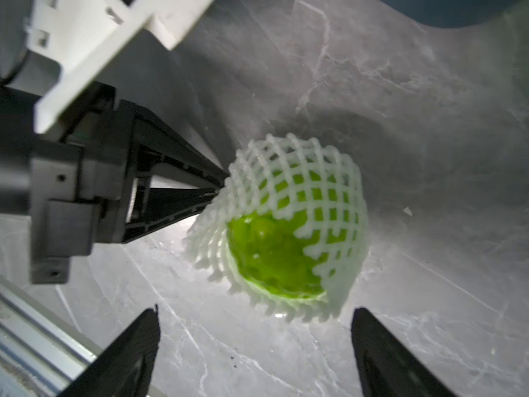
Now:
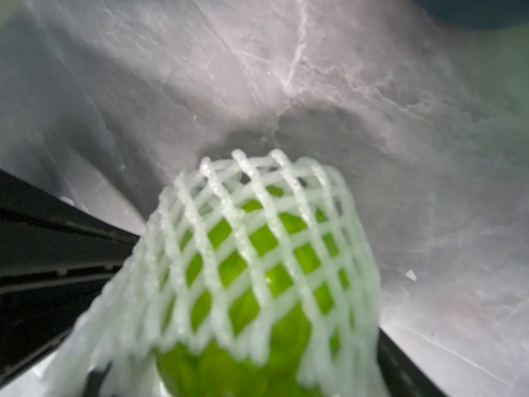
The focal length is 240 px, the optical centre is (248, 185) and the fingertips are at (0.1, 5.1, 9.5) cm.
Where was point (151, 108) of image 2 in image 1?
[227, 90]
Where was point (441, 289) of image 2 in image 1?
[433, 224]
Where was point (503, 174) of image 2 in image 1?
[481, 132]
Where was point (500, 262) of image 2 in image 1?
[483, 203]
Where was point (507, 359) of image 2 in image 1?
[496, 290]
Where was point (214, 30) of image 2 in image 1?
[269, 39]
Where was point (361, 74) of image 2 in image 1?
[367, 63]
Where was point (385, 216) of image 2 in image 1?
[386, 165]
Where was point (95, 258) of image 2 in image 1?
[201, 163]
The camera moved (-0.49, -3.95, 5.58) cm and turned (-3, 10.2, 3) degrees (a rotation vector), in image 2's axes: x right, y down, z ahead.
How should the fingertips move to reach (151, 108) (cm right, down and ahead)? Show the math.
Same point in image 1: (227, 90)
Lens distortion: small, but non-square pixels can throw off triangulation
Estimated depth ≈ 11.0 cm
Right of the camera ≈ -4.5 cm
Down from the camera ≈ -3.3 cm
From the fingertips = (right, down, depth) − fingertips = (-4.5, -3.3, 11.0) − (0.1, 5.1, 9.5) = (-4.6, -8.4, 1.5) cm
Would closing now pinch that exact spot? no
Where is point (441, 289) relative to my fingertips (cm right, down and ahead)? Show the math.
Same point in image 1: (433, 224)
Lens distortion: small
With the camera's turn undone = (433, 224) rotated by (3, -10.2, -3) degrees = (373, 200)
Disparity in y = 200 − 289 = -89 px
Pixels from centre = 200 − 185 = 15 px
Depth = (focal length × move down − pixels from centre × move ahead) ÷ disparity = (240 × (-3.95) − 15 × 5.58) ÷ (-89) = (-948 − 83.7) ÷ (-89) = -1031.7 ÷ (-89) = 11.6 cm
Right of the camera ≈ 9.3 cm
Down from the camera ≈ 4.7 cm
From the fingertips = (right, down, depth) − fingertips = (9.3, 4.7, 11.6) − (0.1, 5.1, 9.5) = (9.2, -0.4, 2.1) cm
Would closing now pinch that exact spot? no
